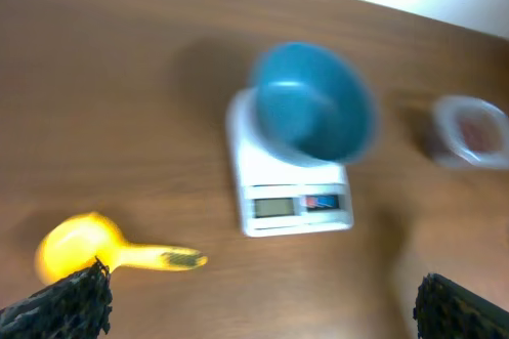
left or right of the gripper, the yellow scoop? Tell me briefly.

For alignment with the yellow scoop, the direction of travel is left.

how far till the fingertips are even with the yellow scoop
Report lengths in centimetres. Tell me briefly.

To be level with the yellow scoop, the gripper must still advance 19.2 centimeters.

